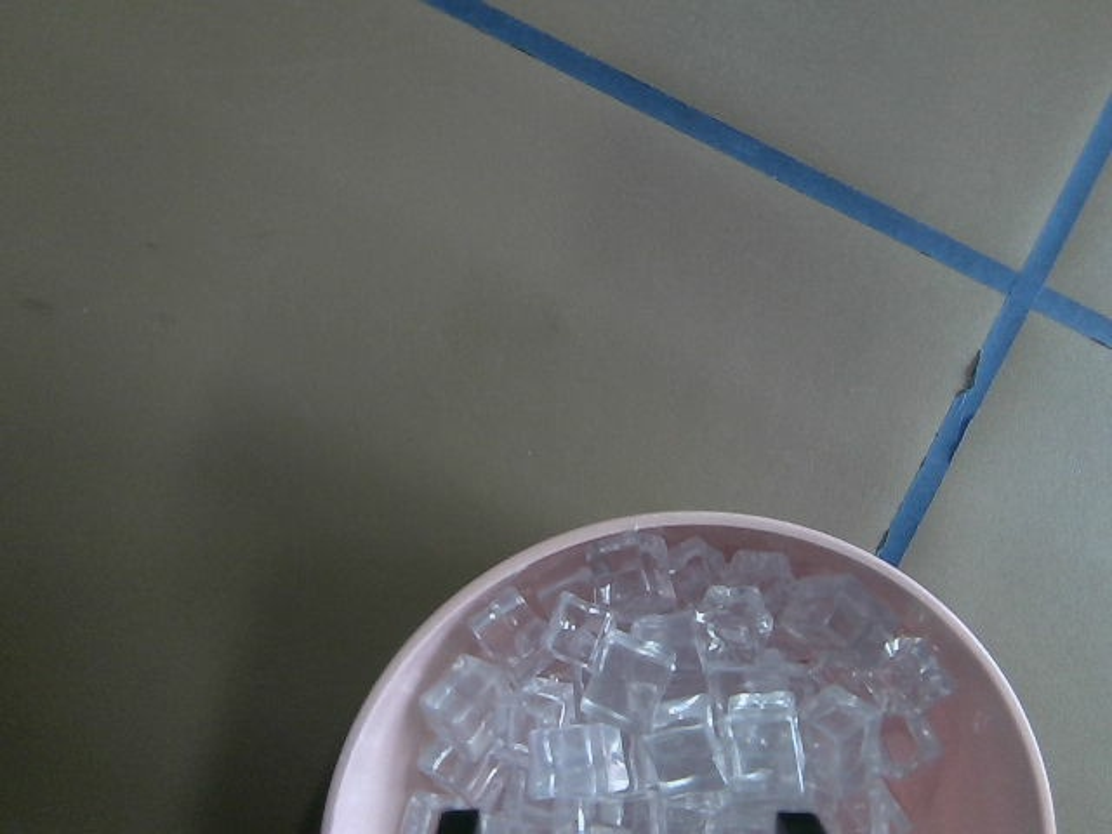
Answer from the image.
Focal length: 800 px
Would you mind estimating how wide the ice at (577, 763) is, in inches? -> Somewhere near 0.8 inches.
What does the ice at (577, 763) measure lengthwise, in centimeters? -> About 3.0 centimeters.
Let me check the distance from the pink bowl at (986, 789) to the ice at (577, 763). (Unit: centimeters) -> Around 12.3 centimeters, point to point.
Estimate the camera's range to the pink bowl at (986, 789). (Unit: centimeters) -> I'd say 24.0 centimeters.
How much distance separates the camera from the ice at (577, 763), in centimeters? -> That's 24.4 centimeters.
